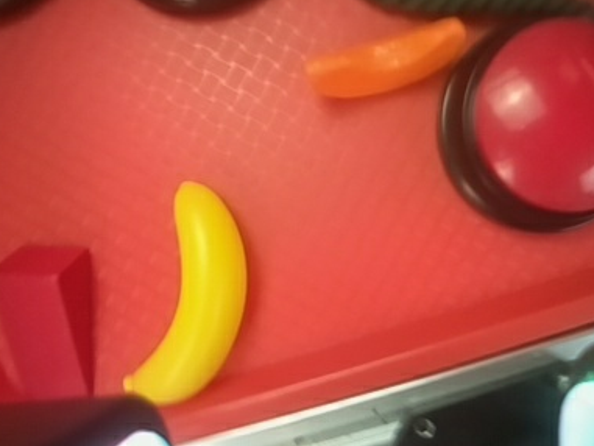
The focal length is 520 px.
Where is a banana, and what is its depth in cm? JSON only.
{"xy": [187, 359], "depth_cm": 19.8}
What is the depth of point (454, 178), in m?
0.214
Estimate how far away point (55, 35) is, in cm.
21.0
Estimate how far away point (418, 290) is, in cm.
22.1
